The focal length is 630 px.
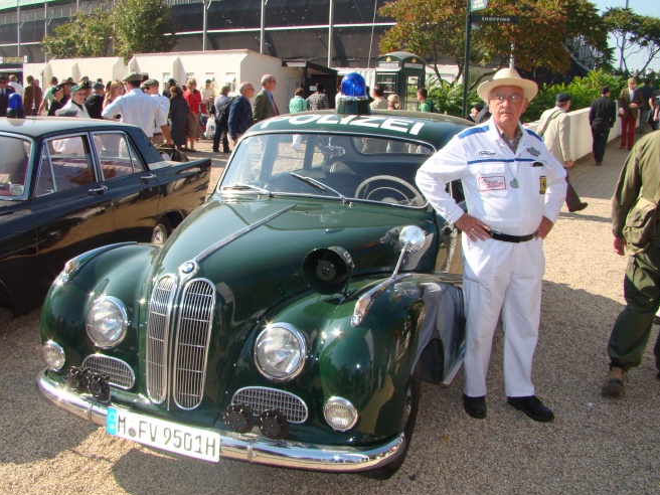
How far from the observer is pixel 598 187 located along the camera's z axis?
42.3 ft

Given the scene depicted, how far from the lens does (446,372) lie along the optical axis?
3662 millimetres

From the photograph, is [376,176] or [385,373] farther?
[376,176]

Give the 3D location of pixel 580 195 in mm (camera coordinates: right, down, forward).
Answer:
(4581, -955, 11818)

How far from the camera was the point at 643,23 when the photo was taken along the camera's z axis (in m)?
44.6

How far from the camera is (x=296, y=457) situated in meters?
2.69

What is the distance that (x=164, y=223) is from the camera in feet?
21.4

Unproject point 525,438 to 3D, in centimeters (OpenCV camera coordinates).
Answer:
(113, 110, 376)

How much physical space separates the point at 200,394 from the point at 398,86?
18.1m

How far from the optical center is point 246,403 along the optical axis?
2899 millimetres

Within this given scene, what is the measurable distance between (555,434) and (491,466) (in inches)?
23.7

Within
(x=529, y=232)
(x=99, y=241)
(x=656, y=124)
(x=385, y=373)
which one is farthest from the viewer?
(x=656, y=124)

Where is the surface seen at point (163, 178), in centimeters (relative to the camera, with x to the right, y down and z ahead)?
(-170, -70, 640)

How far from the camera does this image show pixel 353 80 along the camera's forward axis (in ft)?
16.7

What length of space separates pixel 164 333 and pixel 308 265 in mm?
754

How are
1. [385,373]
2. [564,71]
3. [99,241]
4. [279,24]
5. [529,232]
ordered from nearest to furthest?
[385,373]
[529,232]
[99,241]
[564,71]
[279,24]

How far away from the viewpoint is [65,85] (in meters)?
11.6

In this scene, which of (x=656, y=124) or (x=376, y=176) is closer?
(x=376, y=176)

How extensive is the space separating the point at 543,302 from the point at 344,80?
2.91 meters

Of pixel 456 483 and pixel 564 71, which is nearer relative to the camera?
pixel 456 483

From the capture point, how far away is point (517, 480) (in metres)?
3.34

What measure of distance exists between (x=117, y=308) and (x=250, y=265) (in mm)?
701

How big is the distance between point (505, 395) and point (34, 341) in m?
3.48
